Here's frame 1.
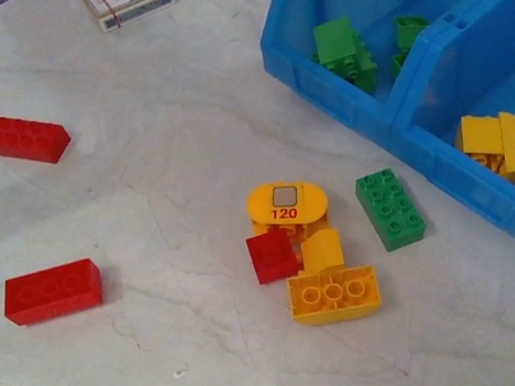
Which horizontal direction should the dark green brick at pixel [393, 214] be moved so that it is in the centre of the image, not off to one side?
left
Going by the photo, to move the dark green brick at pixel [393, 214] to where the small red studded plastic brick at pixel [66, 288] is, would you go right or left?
left
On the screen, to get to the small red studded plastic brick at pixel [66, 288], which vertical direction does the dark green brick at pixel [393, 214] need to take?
down
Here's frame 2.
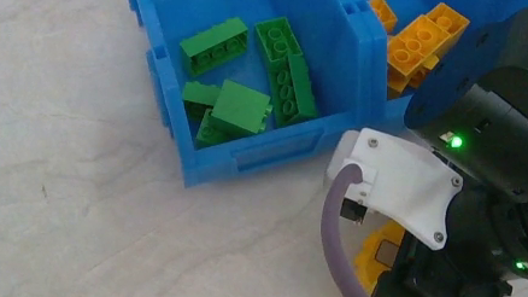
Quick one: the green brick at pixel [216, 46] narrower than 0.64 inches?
nope
